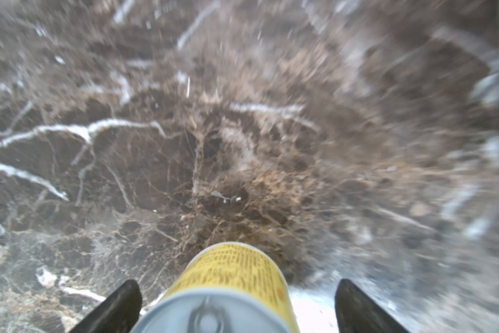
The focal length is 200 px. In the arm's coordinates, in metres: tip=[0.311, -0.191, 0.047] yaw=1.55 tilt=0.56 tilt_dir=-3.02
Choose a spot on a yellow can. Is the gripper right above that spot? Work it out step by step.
Yellow can: at (248, 299)
Spot straight below the gripper: (234, 294)
Offset right in the image ≈ 0.007 m
Offset up in the image ≈ 0.008 m (measured in the arm's xy plane; from this camera angle, the point appears below the landing spot)
Image right, in the arm's axes = (cos(yaw), sin(yaw)) = (cos(1.55), sin(1.55)) = (0.021, 1.000)
Image up, in the arm's axes = (-sin(yaw), cos(yaw)) = (-1.000, 0.021)
Move = offset right × image right + offset up × image up = 0.007 × (0.021, 1.000) + 0.008 × (-1.000, 0.021) = (-0.008, 0.007) m
Goal = tip + move = (0.311, -0.191) + (-0.008, 0.007) = (0.303, -0.184) m
Distance to move = √((-0.008)² + 0.007²) = 0.011 m
Lined up (within 0.02 m)? 0.011 < 0.02, so yes
